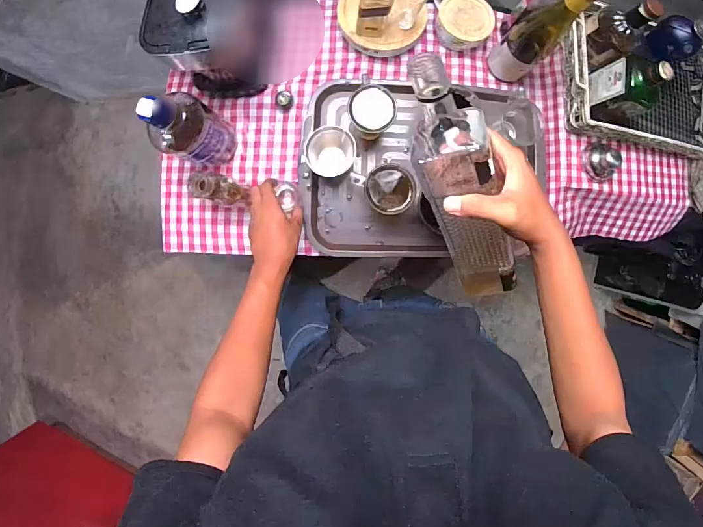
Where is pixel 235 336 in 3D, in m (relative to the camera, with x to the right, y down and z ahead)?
(-0.143, 0.090, 0.472)

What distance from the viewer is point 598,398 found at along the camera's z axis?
0.337 meters

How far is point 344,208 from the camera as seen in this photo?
683mm

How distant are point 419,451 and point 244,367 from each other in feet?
0.860

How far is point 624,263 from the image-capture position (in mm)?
1141

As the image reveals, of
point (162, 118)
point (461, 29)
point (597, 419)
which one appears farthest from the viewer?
point (461, 29)

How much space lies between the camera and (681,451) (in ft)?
2.792

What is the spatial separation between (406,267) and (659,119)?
96.1 cm

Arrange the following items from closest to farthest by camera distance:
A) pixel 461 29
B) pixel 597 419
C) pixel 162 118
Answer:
pixel 597 419, pixel 162 118, pixel 461 29

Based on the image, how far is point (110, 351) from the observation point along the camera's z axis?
1438mm

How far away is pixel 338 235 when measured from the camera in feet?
2.248

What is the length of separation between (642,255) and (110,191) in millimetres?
1937

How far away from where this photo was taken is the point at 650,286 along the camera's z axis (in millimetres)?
1063

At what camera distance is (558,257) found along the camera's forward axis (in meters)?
0.348

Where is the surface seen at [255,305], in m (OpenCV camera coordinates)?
(-0.124, 0.054, 0.505)

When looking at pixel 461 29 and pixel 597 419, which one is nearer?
pixel 597 419

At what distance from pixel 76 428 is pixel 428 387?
199.0 centimetres

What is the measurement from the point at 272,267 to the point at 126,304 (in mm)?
1183

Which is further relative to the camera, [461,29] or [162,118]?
[461,29]

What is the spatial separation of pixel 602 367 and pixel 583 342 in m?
0.037

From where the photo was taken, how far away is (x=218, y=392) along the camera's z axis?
415 millimetres

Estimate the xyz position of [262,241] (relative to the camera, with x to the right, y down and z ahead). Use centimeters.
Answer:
(-12.5, -2.9, 55.4)

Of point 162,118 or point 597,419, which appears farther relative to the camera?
point 162,118
